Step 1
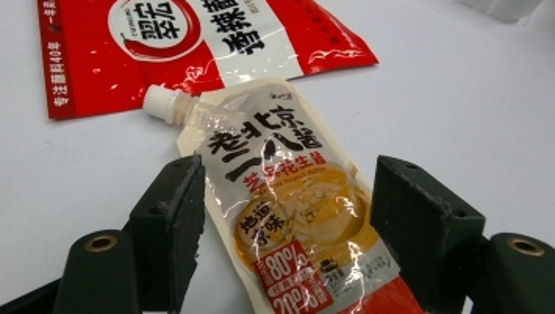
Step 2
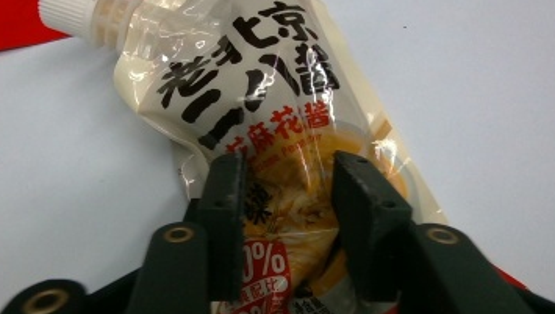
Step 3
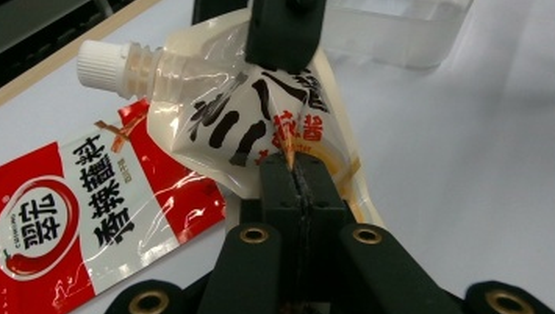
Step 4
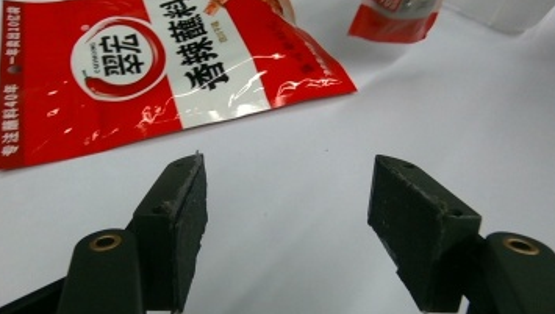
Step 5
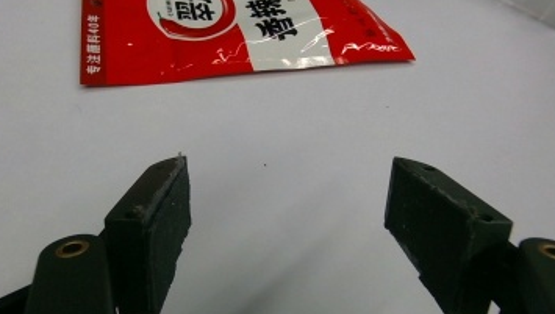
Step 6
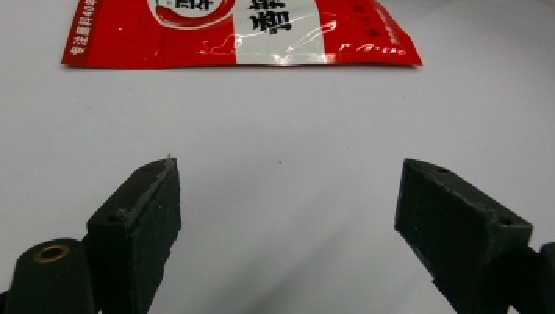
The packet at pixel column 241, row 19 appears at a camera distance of 23.2 centimetres.
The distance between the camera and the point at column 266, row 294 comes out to 13.6 centimetres.
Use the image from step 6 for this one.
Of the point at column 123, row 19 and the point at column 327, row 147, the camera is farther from the point at column 123, row 19.
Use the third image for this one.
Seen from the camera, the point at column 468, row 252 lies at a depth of 20.3 centimetres.
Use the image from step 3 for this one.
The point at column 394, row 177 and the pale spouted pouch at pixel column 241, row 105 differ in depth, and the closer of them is the pale spouted pouch at pixel column 241, row 105.
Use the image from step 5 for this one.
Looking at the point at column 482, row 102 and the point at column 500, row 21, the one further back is the point at column 500, row 21.
